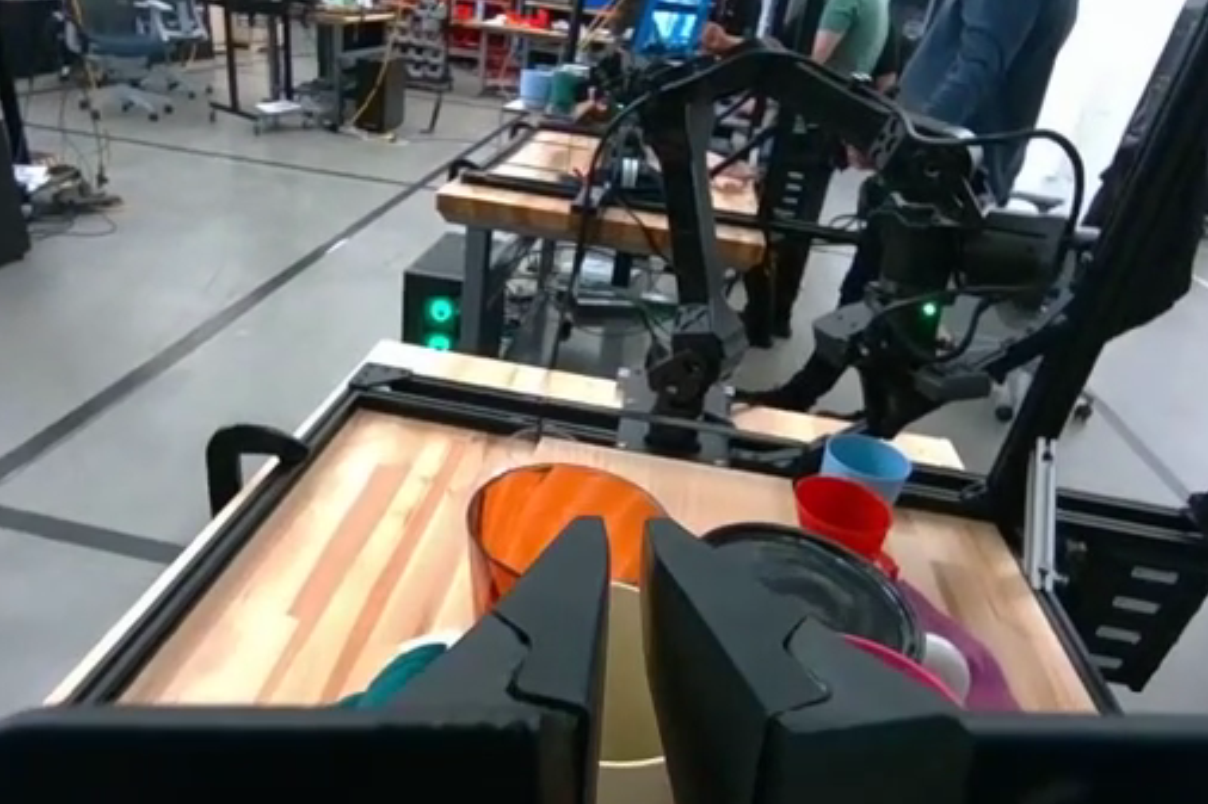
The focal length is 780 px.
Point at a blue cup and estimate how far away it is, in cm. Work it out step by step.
Location: (863, 461)
Endpoints: (826, 444), (906, 481)
Size in the image = √((906 − 826)² + (481 − 444)²) = 88 px
True size ≈ 8.0 cm
Distance from the camera = focal length × true size / size in the image = 780 × 8.0 / 88 = 70.9 cm
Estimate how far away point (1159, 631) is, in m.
0.856
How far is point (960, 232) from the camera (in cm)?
64.8
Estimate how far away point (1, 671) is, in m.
1.536
